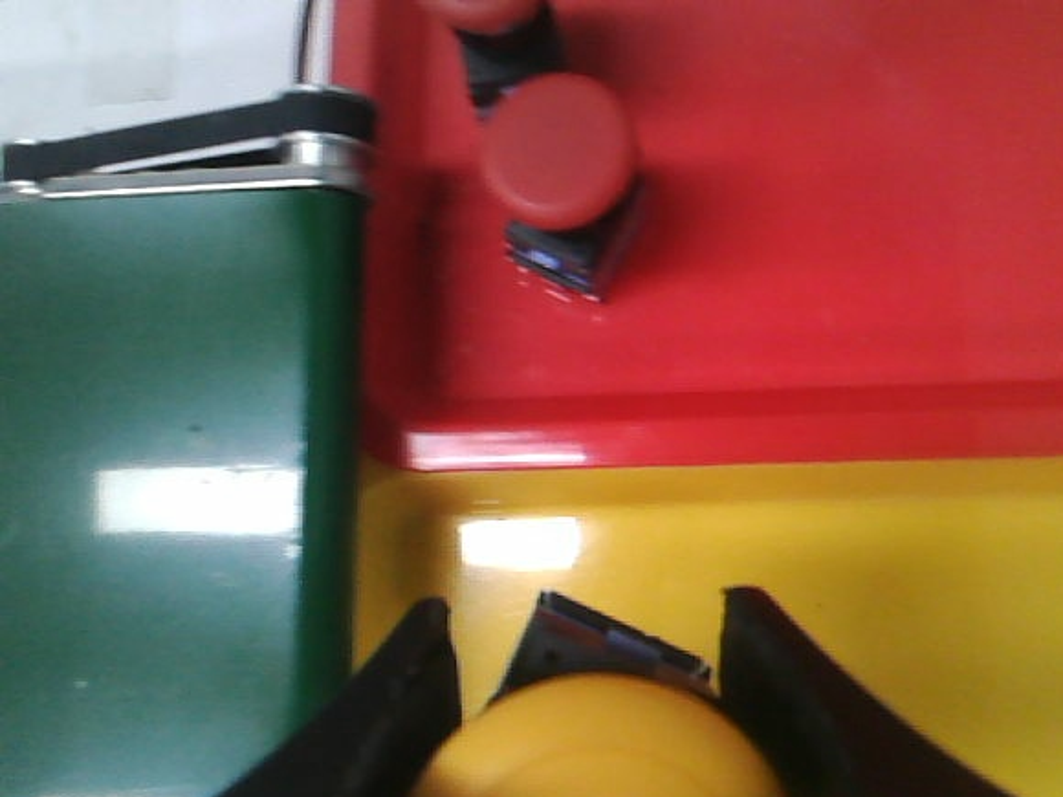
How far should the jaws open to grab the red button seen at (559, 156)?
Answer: My estimate is 36 millimeters.
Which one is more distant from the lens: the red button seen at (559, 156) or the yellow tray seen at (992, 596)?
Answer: The yellow tray, it's more distant.
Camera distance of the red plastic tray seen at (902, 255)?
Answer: Estimated at 279 millimeters.
